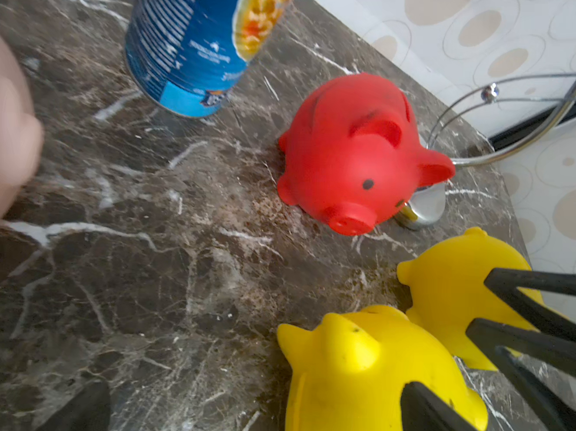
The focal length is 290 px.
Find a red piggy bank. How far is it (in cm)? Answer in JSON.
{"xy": [359, 162], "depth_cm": 19.3}
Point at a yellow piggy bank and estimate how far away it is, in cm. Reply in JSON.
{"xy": [368, 352], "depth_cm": 15.0}
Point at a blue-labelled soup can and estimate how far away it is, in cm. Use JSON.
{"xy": [203, 21], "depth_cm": 16.2}
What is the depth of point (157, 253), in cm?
18.9
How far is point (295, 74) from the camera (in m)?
0.330
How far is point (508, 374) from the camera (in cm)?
16.7
